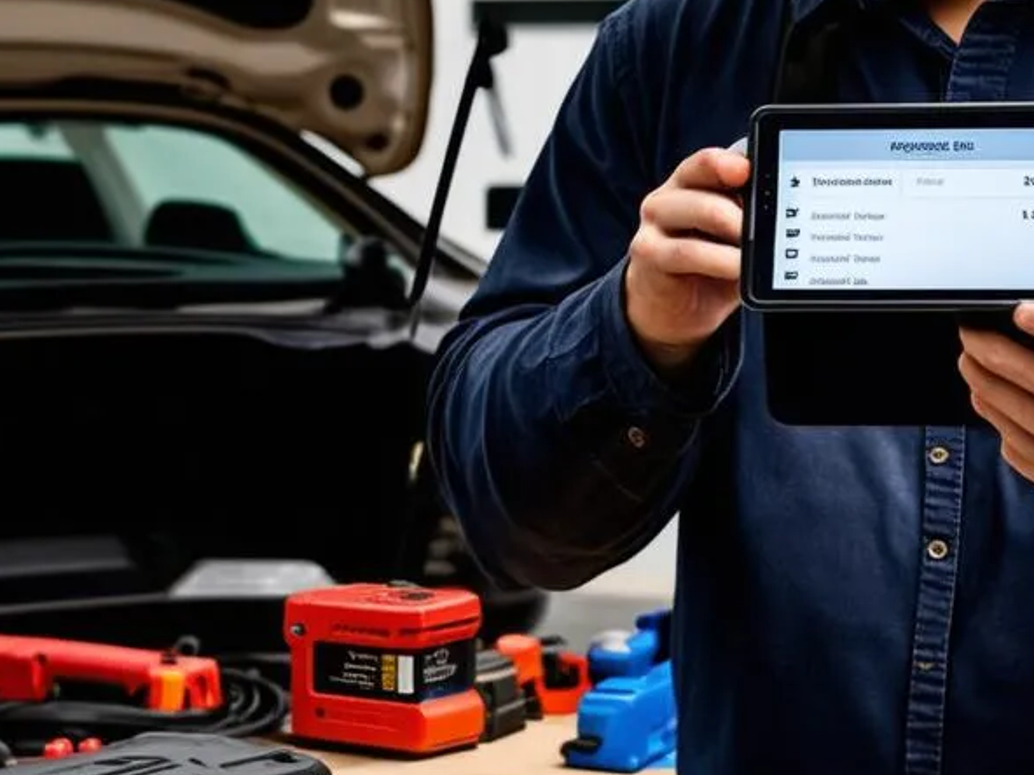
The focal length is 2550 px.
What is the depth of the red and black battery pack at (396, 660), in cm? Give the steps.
Edges: (283, 631), (480, 631)
True span ~ 16.4 cm
Apparent span = 480 - 283 = 197 px
Depth = focal length * true span / apparent span = 2550 * 16.4 / 197 = 212.3 cm
